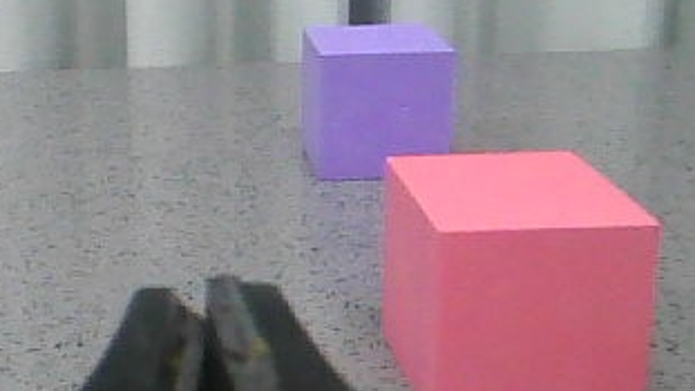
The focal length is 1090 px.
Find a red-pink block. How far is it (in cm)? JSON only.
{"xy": [519, 258], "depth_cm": 29.4}
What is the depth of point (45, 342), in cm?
36.1
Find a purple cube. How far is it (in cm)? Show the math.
Position in the image: (381, 81)
Edges: (379, 25), (379, 177)
Size in the image = 177 - 25 = 152 px
Physical size ≈ 7.5 cm
Depth = focal length * physical size / size in the image = 1090 * 7.5 / 152 = 53.8 cm
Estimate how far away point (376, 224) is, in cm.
45.5
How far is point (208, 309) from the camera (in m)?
0.110
